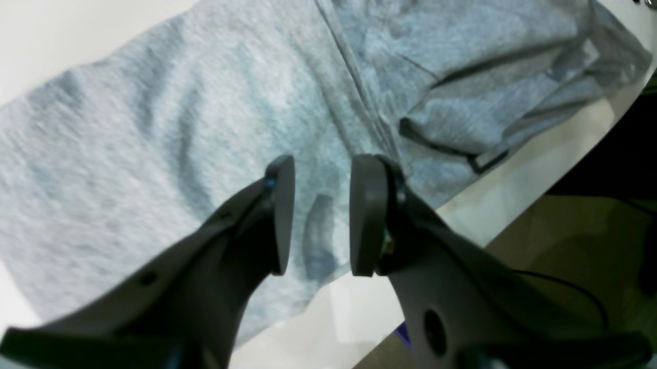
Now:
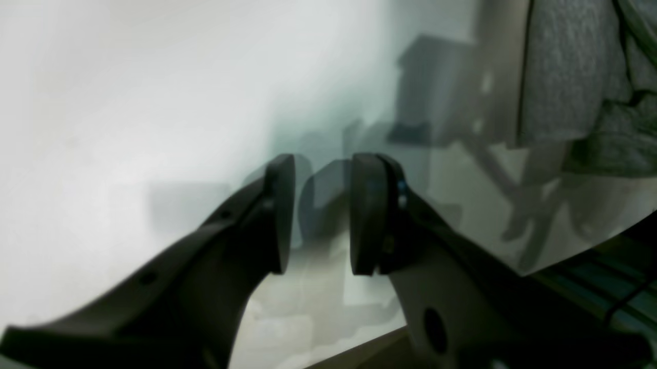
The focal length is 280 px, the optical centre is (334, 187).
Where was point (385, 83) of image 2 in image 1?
hidden
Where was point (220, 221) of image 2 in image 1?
on the gripper
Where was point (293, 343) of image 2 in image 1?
out of view
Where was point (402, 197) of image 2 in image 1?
on the gripper
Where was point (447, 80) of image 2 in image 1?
hidden
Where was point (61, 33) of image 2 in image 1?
out of view
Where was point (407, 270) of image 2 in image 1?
on the gripper
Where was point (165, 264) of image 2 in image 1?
on the gripper
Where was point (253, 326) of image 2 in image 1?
out of view
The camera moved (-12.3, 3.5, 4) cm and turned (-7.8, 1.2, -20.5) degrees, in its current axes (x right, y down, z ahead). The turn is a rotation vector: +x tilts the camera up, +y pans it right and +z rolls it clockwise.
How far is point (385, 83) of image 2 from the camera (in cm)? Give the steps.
Same point in image 1: hidden, so can't triangulate
Depth ≈ 12.2 cm
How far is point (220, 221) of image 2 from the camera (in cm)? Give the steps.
Same point in image 1: it moves with the camera, so can't triangulate
Depth ≈ 8.0 cm
